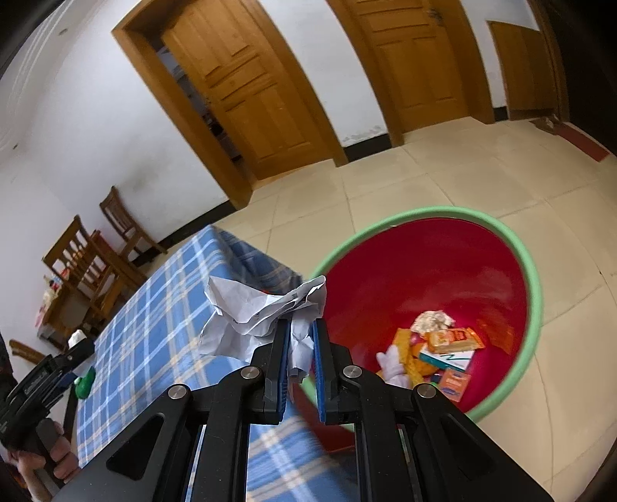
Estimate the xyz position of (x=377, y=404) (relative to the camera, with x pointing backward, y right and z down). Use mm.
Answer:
(-57, 21, 40)

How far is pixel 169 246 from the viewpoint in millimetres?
2210

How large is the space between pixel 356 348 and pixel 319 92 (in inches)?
59.60

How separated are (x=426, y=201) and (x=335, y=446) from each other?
3.591 ft

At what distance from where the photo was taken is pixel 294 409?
156 mm

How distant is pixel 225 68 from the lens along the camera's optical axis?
1310 mm

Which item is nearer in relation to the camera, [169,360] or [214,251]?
[169,360]

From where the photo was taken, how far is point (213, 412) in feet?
0.174

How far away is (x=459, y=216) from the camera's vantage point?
0.211 metres

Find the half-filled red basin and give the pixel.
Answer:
(532, 278)

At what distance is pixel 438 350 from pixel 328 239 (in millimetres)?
879

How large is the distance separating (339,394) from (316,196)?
4.866 ft

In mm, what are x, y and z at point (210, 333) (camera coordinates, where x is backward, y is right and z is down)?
(-121, -51, 38)

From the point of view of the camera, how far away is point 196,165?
1.617m

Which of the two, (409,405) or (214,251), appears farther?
(214,251)

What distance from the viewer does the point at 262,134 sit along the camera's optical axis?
1.760 metres

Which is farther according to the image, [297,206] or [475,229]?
[297,206]

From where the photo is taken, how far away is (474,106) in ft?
4.010
